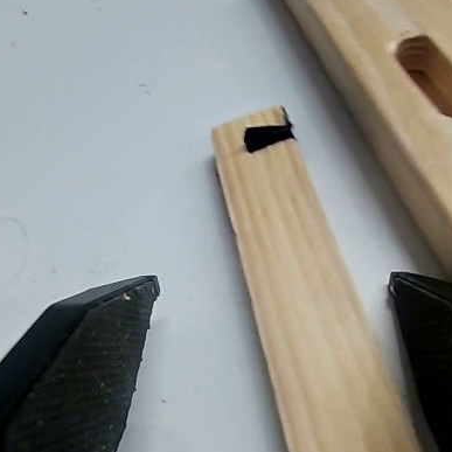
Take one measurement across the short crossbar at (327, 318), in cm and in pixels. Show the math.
Physical size ~ 2.6 cm
Edge pixels: (260, 336), (364, 309)
Apparent size = sqrt((364 - 260)**2 + (336 - 309)**2) = 107 px
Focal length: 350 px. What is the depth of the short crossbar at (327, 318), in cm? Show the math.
Distance from the camera = focal length * physical size / apparent size = 350 * 2.6 / 107 = 8.5 cm
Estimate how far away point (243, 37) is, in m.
0.146
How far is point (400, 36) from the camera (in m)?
0.108
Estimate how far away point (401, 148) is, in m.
0.094
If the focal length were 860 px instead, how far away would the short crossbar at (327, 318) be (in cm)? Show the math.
Distance from the camera = focal length * physical size / apparent size = 860 * 2.6 / 107 = 20.9 cm
